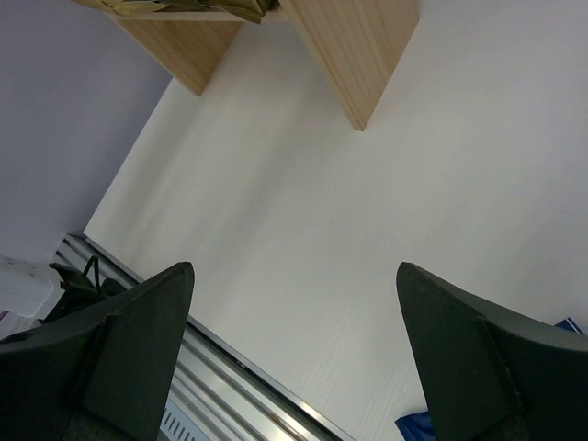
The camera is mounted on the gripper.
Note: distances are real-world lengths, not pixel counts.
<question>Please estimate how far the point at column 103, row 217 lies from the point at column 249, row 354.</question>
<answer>46.9 cm</answer>
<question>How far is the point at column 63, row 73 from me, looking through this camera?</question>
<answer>66.9 cm</answer>
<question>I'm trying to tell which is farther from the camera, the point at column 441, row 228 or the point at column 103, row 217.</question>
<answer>the point at column 103, row 217</answer>
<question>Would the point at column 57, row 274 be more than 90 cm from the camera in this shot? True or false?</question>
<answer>false</answer>
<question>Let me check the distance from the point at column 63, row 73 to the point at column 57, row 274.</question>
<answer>40.8 cm</answer>
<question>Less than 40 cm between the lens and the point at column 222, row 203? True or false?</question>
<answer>false</answer>
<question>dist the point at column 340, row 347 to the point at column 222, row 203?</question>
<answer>30.3 cm</answer>
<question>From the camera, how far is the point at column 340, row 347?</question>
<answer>42.8 cm</answer>
